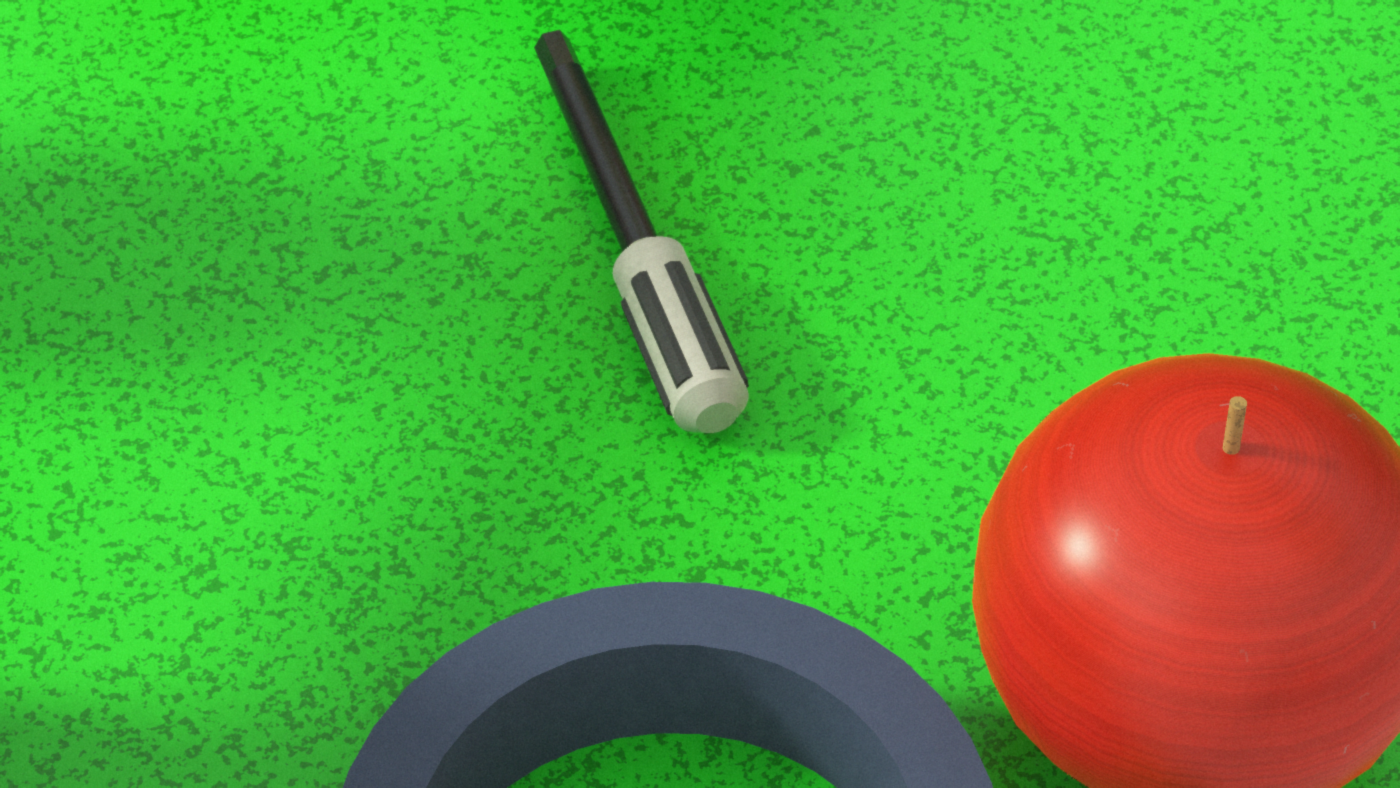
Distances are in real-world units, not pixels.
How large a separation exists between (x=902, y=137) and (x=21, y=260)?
6.46 inches

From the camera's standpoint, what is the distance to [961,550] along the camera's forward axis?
1.865 ft

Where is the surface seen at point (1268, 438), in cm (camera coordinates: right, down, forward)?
(8.3, 0.7, 49.7)

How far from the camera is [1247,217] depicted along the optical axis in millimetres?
618

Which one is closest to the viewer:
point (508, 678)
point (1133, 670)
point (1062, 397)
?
point (1133, 670)

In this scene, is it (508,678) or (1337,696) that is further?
(508,678)

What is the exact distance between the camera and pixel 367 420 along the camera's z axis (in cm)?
59.0

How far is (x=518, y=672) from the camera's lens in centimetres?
52.4

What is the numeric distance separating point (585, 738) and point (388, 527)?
57 mm

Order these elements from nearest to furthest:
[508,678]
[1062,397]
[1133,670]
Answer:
1. [1133,670]
2. [508,678]
3. [1062,397]

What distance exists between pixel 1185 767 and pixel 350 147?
219 millimetres

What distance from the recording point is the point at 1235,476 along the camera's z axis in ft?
1.614

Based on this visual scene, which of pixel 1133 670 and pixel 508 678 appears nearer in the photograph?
pixel 1133 670

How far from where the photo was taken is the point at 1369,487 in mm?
497

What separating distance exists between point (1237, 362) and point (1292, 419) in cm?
1.7

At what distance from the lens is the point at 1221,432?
19.58 inches

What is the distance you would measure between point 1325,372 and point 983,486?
6.6cm

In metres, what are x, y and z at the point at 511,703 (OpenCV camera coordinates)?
(-0.029, 0.048, 0.524)

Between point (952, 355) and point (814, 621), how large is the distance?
0.277ft

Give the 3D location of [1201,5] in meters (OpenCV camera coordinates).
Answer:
(0.097, -0.075, 0.655)

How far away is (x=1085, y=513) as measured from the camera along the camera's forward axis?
1.626 feet

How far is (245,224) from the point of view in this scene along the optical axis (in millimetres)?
621
